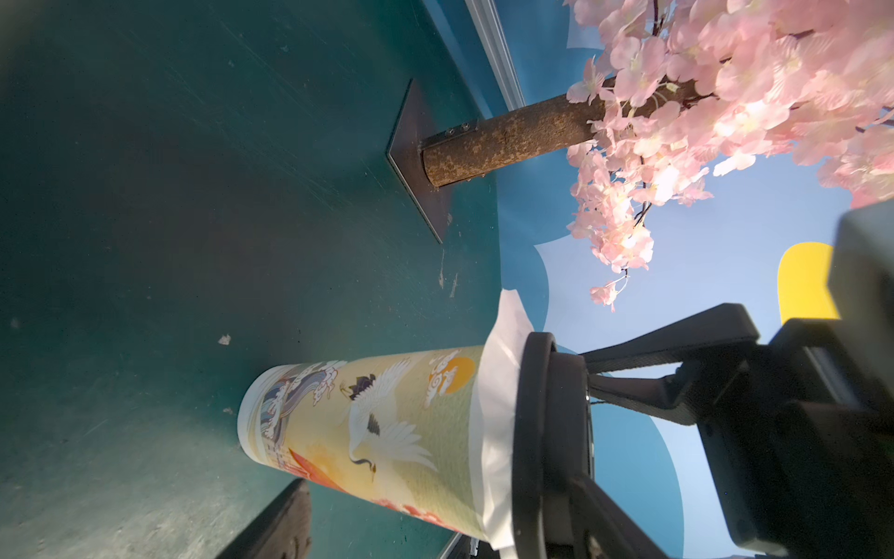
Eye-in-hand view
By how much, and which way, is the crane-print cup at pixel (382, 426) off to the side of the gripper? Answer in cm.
Left 2.5 centimeters.
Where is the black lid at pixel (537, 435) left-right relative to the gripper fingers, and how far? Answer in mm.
Right 30 millimeters.
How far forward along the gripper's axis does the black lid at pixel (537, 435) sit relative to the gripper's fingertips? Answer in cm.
Approx. 0.9 centimeters.
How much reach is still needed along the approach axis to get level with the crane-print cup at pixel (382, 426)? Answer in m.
Approx. 0.031 meters.
